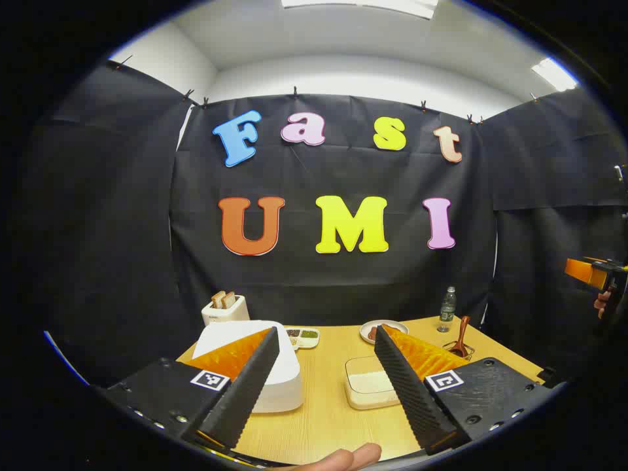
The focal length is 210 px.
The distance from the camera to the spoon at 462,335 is 40.9 centimeters.
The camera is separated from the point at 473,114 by 84.5 centimeters.
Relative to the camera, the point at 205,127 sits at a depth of 91.4 centimeters.
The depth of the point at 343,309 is 91.3 centimeters.
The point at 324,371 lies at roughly 49.7 centimeters from the camera.
